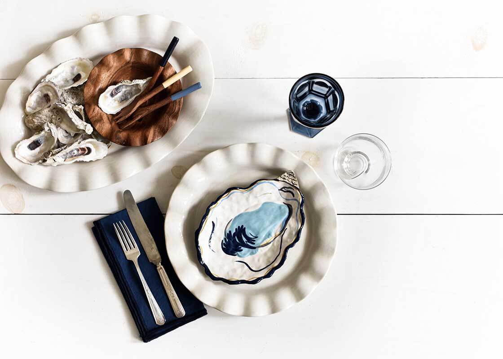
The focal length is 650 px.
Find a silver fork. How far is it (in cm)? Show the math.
Pixel: (134, 258)
Opposite edges: (118, 222), (162, 324)
Apparent span = √((162 - 118)² + (324 - 222)²) = 111 px
Actual span ≈ 19.1 cm
Depth = focal length · actual span / apparent span = 650 · 19.1 / 111 = 111.8 cm
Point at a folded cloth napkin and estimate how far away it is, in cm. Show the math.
Pixel: (147, 270)
Opposite edges: (117, 212), (171, 330)
Apparent span = √((171 - 117)² + (330 - 212)²) = 130 px
Actual span ≈ 22.5 cm
Depth = focal length · actual span / apparent span = 650 · 22.5 / 130 = 112.5 cm
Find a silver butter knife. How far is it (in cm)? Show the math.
Pixel: (152, 251)
Opposite edges: (125, 190), (182, 316)
Apparent span = √((182 - 125)² + (316 - 190)²) = 138 px
Actual span ≈ 23.8 cm
Depth = focal length · actual span / apparent span = 650 · 23.8 / 138 = 112.1 cm
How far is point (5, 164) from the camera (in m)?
1.14
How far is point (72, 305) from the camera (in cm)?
114.4
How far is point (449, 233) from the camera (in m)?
1.16
